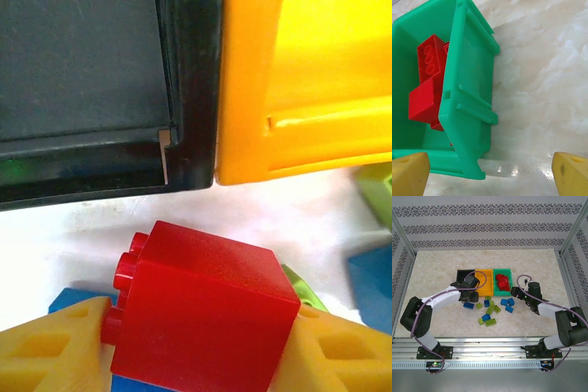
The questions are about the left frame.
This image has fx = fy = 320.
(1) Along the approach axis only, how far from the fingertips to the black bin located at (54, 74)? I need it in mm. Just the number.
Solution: 66
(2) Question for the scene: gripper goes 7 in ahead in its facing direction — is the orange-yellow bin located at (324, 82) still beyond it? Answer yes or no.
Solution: No.
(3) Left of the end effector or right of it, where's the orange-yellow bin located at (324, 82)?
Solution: right
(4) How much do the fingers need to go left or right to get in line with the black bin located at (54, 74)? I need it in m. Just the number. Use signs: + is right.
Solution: -0.054
